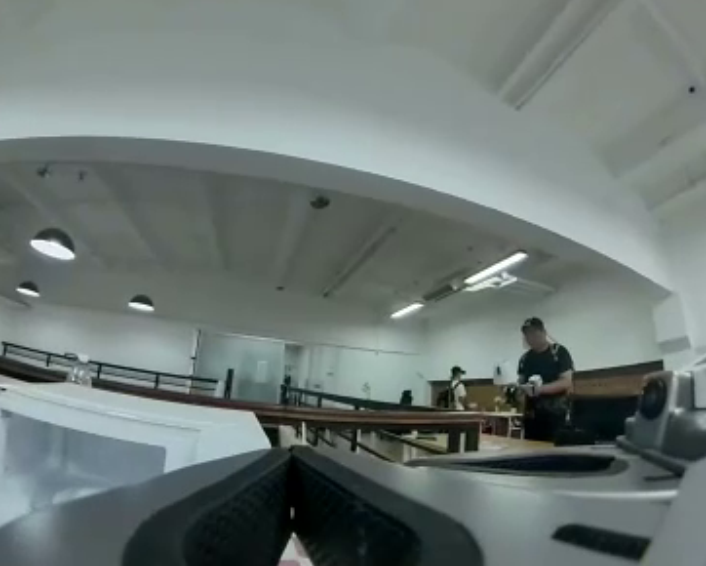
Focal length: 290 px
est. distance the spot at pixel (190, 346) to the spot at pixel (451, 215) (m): 4.25
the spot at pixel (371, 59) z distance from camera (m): 1.87
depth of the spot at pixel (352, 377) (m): 4.83
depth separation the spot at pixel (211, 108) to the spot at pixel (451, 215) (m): 0.49
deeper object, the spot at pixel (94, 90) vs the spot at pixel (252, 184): spot at pixel (252, 184)
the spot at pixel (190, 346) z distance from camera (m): 4.19
